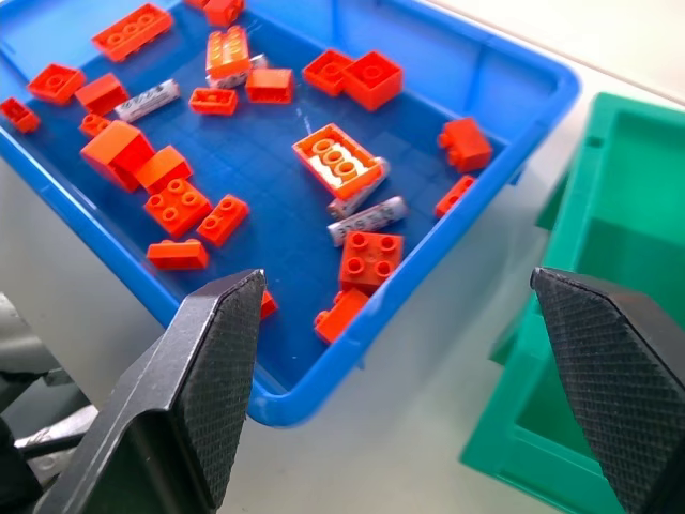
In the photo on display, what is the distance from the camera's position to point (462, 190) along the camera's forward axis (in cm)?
24.2

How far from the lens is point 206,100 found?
30.2 cm

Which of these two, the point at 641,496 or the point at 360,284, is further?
the point at 360,284

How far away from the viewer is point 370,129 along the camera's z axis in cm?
28.0

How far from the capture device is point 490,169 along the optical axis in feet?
0.648

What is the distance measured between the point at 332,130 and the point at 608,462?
233mm

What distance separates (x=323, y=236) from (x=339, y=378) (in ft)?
0.361

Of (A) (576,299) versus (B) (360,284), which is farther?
(B) (360,284)

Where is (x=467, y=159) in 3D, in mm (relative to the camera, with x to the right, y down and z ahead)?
(77, -58, 250)

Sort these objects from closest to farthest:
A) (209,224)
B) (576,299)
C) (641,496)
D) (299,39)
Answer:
(641,496), (576,299), (209,224), (299,39)

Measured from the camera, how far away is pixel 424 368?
0.206m

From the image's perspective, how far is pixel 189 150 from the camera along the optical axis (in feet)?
0.929

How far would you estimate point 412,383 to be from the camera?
0.203 meters

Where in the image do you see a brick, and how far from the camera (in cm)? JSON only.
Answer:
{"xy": [370, 258], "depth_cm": 22.2}

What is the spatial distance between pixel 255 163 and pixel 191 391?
0.760 feet

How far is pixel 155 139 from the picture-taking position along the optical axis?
0.288m

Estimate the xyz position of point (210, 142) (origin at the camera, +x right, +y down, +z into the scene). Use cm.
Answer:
(-8.6, -7.7, 28.5)

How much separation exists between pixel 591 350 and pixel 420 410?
0.433ft
